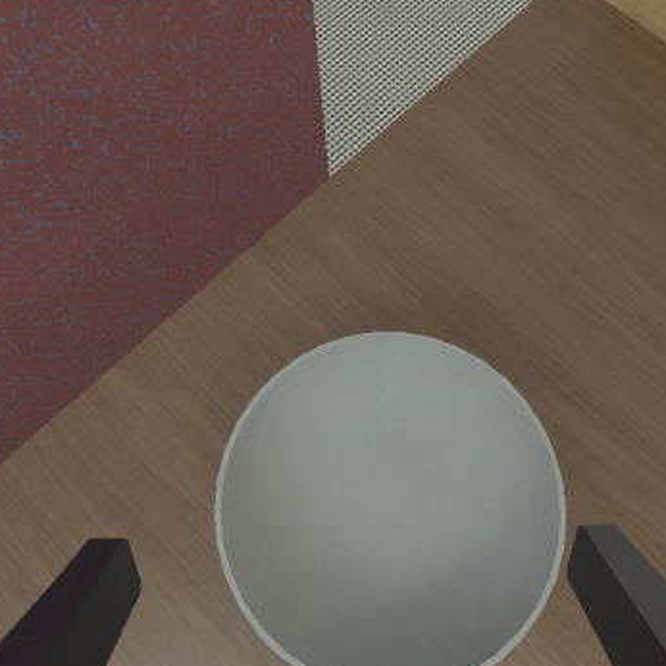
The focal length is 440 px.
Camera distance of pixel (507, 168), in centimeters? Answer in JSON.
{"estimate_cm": 31.9}

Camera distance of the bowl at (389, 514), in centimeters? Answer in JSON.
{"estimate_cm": 24.5}

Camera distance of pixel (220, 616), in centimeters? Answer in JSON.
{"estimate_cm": 23.6}

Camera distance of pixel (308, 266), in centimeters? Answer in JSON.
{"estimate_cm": 30.2}

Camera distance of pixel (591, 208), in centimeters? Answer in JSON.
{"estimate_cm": 30.5}

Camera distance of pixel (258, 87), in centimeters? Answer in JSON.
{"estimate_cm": 69.0}

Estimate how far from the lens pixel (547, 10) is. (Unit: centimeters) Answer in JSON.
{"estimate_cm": 36.3}

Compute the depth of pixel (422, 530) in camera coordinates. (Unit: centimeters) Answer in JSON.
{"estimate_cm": 24.1}

